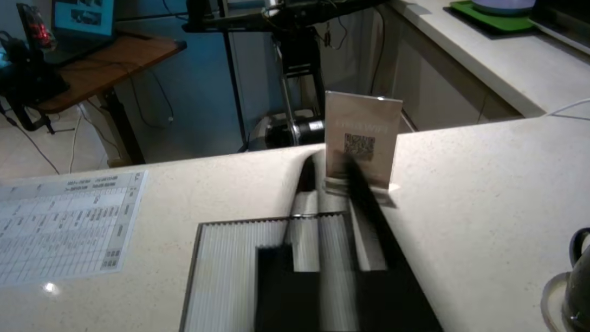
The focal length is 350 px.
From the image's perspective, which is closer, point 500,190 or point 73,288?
point 73,288

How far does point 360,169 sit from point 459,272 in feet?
0.64

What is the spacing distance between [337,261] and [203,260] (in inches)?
4.15

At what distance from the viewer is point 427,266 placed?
43.8 cm

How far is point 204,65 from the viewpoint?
1748 millimetres

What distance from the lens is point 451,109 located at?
3.612 ft

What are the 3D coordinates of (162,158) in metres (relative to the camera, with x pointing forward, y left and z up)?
(1.983, 0.744, 0.038)

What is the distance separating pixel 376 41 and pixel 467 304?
143.7 cm

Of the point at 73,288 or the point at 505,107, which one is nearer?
the point at 73,288

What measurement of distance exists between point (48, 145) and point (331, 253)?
7.919 feet

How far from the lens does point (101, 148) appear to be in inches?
81.46

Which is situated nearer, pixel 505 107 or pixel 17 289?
pixel 17 289

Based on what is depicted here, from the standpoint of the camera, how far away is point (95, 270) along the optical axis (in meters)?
0.45

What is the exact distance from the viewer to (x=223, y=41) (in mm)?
1691

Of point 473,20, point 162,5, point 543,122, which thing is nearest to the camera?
point 543,122

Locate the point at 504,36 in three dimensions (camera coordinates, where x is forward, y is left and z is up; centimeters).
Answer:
(100.2, -59.7, 36.7)

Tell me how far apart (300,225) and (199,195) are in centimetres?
30.3

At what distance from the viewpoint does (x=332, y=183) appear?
560 millimetres

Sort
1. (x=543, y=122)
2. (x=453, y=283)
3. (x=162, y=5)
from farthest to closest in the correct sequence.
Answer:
(x=162, y=5)
(x=543, y=122)
(x=453, y=283)

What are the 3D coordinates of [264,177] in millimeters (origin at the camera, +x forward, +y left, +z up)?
(589, 50, -20)

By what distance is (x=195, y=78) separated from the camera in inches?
69.87

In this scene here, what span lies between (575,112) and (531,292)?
47.3cm

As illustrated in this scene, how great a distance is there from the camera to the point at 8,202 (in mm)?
568
